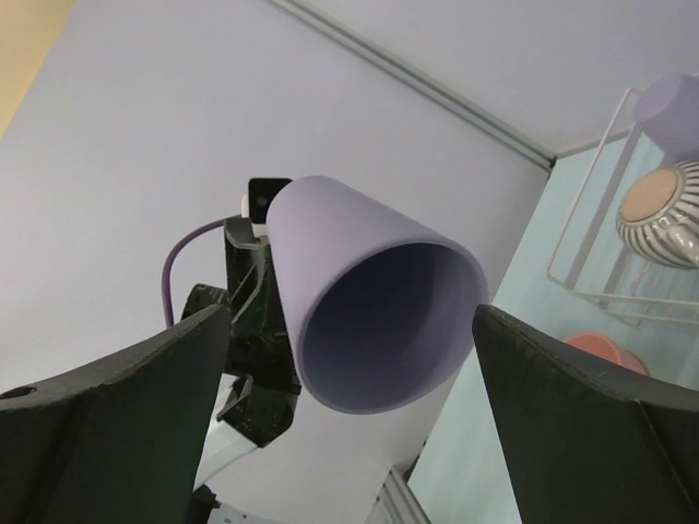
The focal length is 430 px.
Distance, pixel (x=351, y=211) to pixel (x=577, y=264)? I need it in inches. 15.4
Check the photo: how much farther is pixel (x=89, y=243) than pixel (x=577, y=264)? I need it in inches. 10.4
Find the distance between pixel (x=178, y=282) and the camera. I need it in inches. 30.8
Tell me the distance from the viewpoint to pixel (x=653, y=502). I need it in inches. 2.5
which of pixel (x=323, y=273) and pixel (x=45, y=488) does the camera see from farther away pixel (x=323, y=273)
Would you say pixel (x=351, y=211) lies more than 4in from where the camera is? yes
